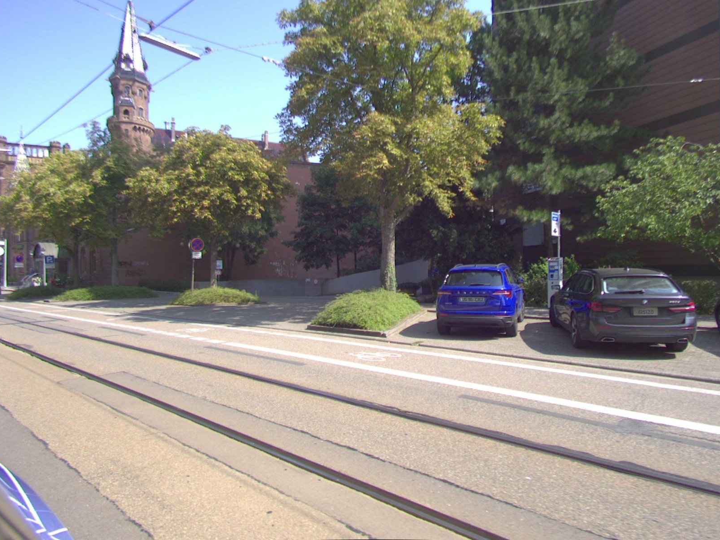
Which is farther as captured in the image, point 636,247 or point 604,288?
point 636,247

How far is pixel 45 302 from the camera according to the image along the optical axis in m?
28.3

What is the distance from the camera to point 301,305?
20197 millimetres

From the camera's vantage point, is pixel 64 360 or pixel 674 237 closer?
pixel 64 360

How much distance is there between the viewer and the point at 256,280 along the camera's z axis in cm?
4488

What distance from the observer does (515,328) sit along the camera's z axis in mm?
9494

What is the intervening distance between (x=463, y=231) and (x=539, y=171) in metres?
3.86

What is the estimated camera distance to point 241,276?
44.4 m

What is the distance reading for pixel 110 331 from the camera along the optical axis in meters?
12.5

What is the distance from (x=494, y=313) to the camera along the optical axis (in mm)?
9021

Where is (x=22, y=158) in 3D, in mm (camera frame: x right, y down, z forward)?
(-47249, -15198, 64804)

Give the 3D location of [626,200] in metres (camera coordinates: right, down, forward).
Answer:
(8.92, -2.24, 14.67)

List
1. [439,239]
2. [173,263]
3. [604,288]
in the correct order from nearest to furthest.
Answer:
1. [604,288]
2. [439,239]
3. [173,263]

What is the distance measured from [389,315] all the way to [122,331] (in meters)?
7.22

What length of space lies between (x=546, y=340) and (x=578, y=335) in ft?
2.62

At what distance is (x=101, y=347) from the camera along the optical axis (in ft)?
31.3

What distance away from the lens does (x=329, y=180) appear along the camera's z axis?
34955 mm

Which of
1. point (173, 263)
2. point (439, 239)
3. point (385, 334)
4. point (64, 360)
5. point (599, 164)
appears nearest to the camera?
point (64, 360)

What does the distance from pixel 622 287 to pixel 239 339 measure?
7927 mm

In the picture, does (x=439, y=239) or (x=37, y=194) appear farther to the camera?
(x=37, y=194)

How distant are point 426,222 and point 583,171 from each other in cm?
587

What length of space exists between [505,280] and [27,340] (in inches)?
439

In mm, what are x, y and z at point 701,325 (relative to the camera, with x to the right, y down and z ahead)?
(5440, 861, 6933)
